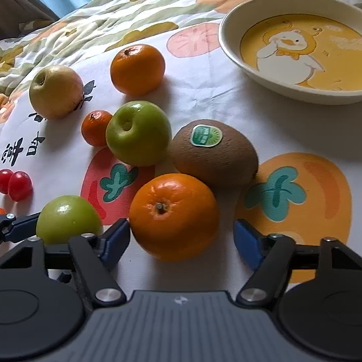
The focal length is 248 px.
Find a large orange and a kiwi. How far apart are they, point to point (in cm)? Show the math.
Large orange: at (174, 217), depth: about 13.3 cm
Kiwi: at (215, 155), depth: about 15.8 cm
Offset across the image: about 4.3 cm
Depth offset = 15.8 - 13.3 = 2.5 cm
Total distance = sqrt(offset across the image^2 + depth offset^2) = sqrt(4.3^2 + 2.5^2) = 5.0 cm
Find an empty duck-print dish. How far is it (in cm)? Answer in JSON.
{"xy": [309, 94], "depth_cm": 16.2}
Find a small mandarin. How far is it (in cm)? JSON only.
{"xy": [96, 127], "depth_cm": 22.4}
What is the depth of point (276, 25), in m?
0.251
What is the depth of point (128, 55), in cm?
23.1
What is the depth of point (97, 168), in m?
0.230
